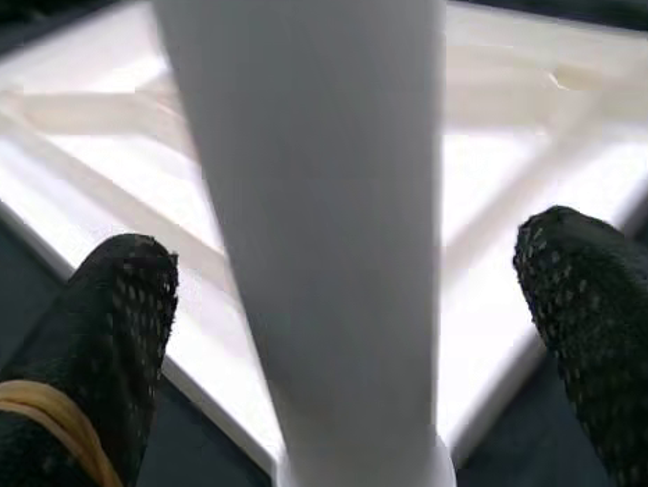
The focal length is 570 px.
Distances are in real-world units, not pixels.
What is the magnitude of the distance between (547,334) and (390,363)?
0.03m

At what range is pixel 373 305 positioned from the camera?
0.09m

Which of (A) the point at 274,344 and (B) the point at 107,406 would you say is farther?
(A) the point at 274,344

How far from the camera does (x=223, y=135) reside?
70 millimetres

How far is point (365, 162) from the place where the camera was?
0.233 ft

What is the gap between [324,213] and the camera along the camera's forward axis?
0.242 feet

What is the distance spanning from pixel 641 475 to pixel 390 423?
4.4cm

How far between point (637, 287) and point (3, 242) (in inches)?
13.53

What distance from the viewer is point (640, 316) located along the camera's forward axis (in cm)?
7.1

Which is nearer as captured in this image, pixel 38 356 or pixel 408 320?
pixel 38 356

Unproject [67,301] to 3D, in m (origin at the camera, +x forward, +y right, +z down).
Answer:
(0.073, -0.034, 0.008)

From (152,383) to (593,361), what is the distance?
63mm

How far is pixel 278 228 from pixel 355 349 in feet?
0.09

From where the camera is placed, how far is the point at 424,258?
0.09 metres

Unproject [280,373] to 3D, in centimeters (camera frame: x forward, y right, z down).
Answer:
(9.7, -0.8, 2.3)

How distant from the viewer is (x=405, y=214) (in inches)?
3.14

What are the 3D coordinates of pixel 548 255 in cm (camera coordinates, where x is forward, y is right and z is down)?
(9.1, 3.6, 0.2)

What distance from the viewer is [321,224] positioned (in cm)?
7.5

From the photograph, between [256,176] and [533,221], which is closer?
[256,176]

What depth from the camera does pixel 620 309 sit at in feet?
0.24

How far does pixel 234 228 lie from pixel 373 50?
32 millimetres
